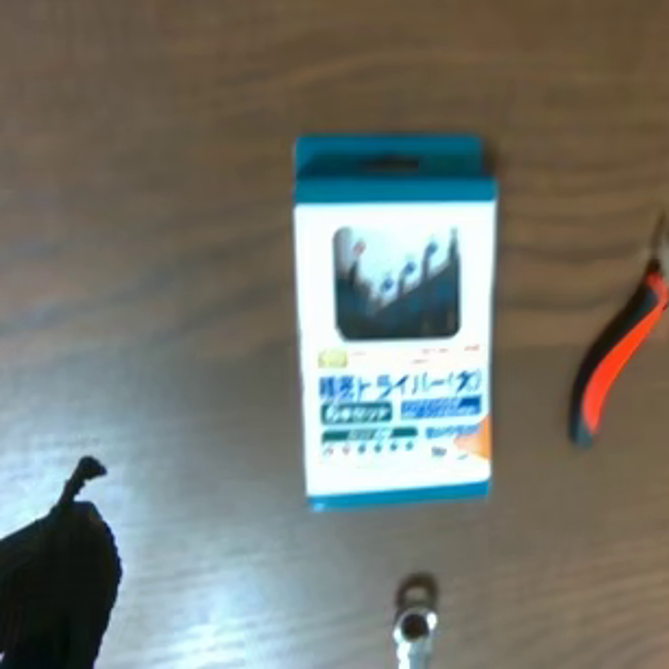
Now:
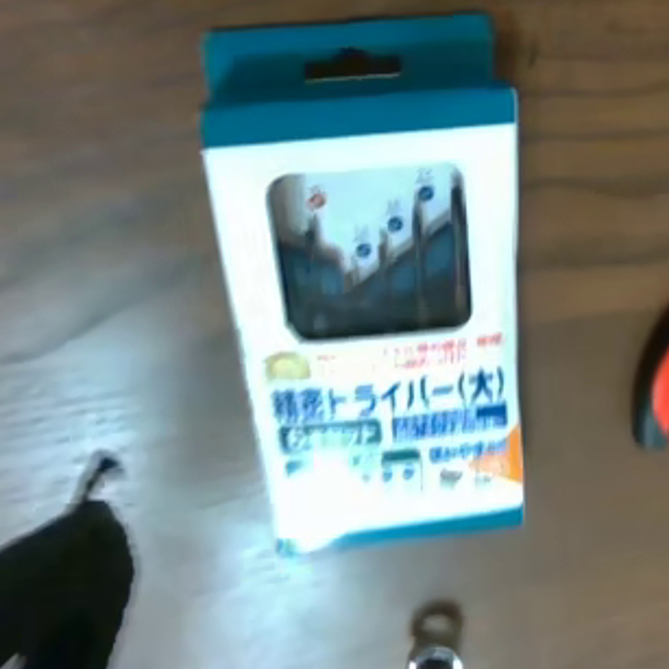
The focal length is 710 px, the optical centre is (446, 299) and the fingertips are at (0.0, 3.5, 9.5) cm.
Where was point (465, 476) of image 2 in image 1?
[449, 451]
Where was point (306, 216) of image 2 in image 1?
[350, 259]
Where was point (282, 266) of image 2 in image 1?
[336, 289]
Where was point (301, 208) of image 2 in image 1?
[349, 252]
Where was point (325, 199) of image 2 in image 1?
[365, 247]
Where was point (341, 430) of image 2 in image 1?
[364, 409]
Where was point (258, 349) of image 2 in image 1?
[313, 346]
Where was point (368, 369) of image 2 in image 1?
[387, 364]
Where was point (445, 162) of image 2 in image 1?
[448, 227]
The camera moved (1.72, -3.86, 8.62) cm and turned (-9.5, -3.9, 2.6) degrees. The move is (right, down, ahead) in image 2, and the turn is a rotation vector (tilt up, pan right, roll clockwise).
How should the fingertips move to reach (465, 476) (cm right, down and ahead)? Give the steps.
Same point in image 1: (449, 451)
Lens distortion: small
Corrected for the turn = (449, 451) rotated by (9.5, 3.9, -2.6) degrees = (501, 330)
Parallax in y = 330 − 476 = -146 px
Pixels from centre = 330 − 299 = 31 px
Depth = (focal length × move down − pixels from centre × move ahead) ÷ parallax = (710 × (-3.86) − 31 × 8.62) ÷ (-146) = (-2740.6 − 267.22) ÷ (-146) = -3007.82 ÷ (-146) = 20.6 cm
Right of the camera = (x − centre x) × depth ÷ focal length = (465 − 446) × 20.6 ÷ 710 = 0.6 cm
Down from the camera = (y − centre y) × depth ÷ focal length = (476 − 299) × 20.6 ÷ 710 = 5.1 cm
Offset = (right, down, depth) − fingertips = (0.6, 5.1, 20.6) − (0.0, 3.5, 9.5) = (0.6, 1.6, 11.1) cm
Between the fingers? no
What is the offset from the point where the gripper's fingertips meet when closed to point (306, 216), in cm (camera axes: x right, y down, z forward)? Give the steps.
Same point in image 1: (350, 259)
Lens distortion: small
Corrected for the turn = (350, 259) rotated by (9.5, 3.9, -2.6) degrees = (393, 143)
Parallax in x = 393 − 306 = 87 px
Pixels from centre = 393 − 446 = -53 px
Depth = (focal length × move right − pixels from centre × move ahead) ÷ parallax = (710 × 1.72 − (-53) × 8.62) ÷ 87 = (1221.2 − (-456.86)) ÷ 87 = 1678.06 ÷ 87 = 19.3 cm
Right of the camera = (x − centre x) × depth ÷ focal length = (306 − 446) × 19.3 ÷ 710 = -3.8 cm
Down from the camera = (y − centre y) × depth ÷ focal length = (216 − 299) × 19.3 ÷ 710 = -2.3 cm
Offset = (right, down, depth) − fingertips = (-3.8, -2.3, 19.3) − (0.0, 3.5, 9.5) = (-3.8, -5.8, 9.8) cm
Between the fingers? no
